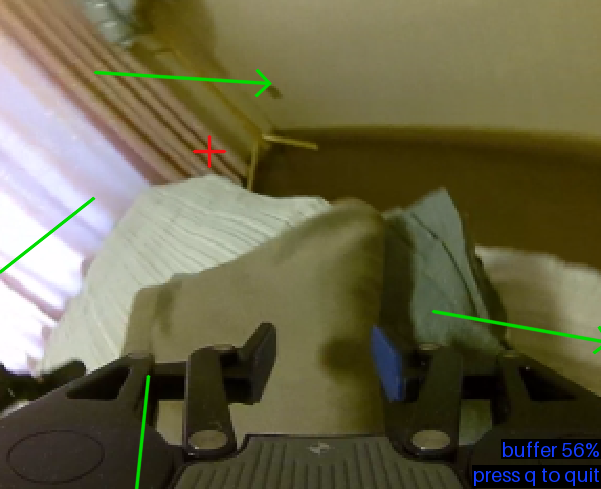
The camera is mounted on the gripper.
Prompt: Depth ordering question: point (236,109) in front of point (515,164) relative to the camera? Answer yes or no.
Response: No

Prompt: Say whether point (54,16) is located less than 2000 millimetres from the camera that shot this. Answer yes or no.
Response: Yes

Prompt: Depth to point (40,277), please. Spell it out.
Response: One thousand three hundred fifty millimetres

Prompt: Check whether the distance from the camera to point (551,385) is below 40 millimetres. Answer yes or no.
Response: No

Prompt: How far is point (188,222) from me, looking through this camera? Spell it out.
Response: Eight hundred seventy-four millimetres

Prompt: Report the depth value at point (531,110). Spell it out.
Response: Nine hundred fifty-four millimetres

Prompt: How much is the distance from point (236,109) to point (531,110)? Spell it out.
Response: One thousand two hundred forty-three millimetres

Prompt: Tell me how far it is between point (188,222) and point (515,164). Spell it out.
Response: One thousand forty-one millimetres

